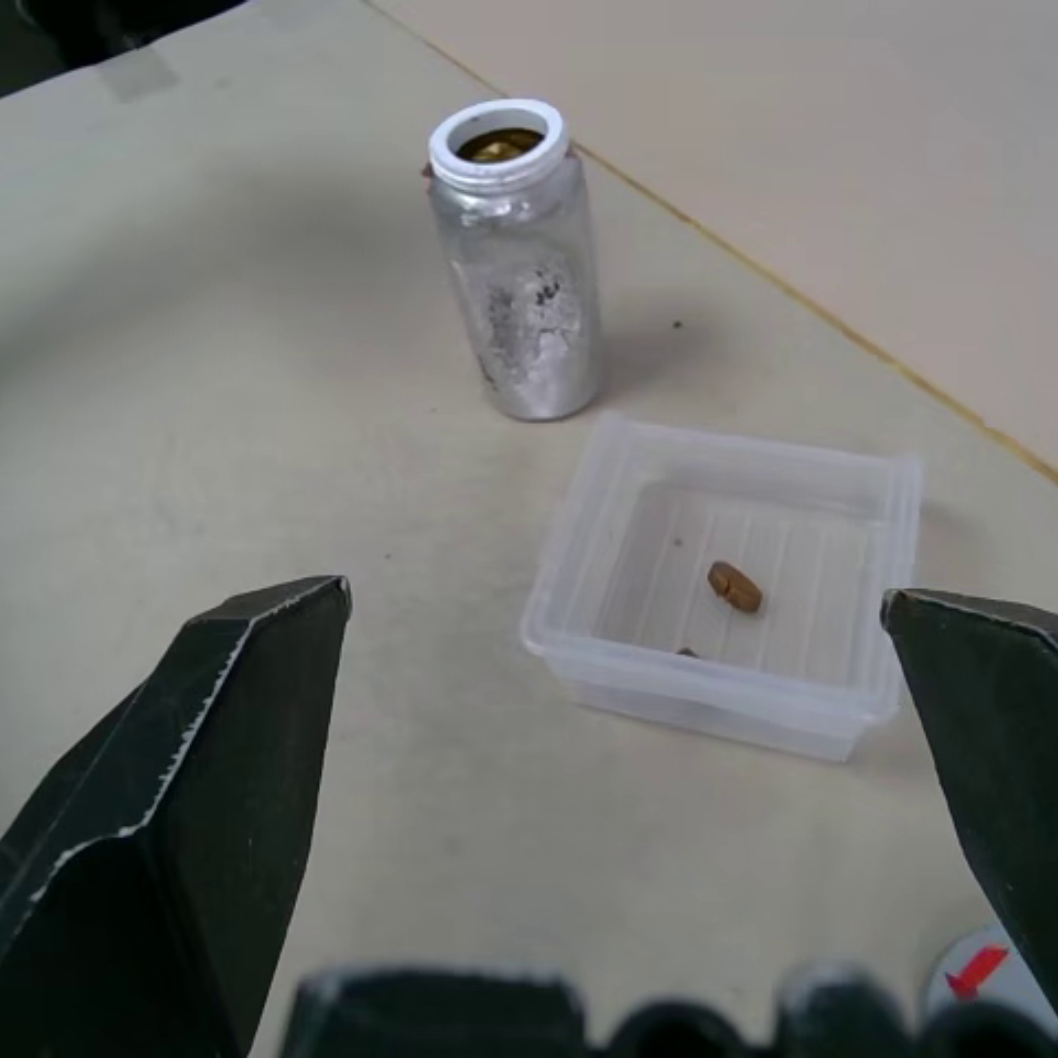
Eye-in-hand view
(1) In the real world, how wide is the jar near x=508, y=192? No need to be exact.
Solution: To grasp the jar near x=508, y=192, the gripper must open about 5 centimetres.
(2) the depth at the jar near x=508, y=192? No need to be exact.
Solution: The jar near x=508, y=192 has a depth from the camera of 27 centimetres.
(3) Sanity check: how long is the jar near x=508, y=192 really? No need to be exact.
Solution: The longest side of the jar near x=508, y=192 is approximately 11 centimetres.
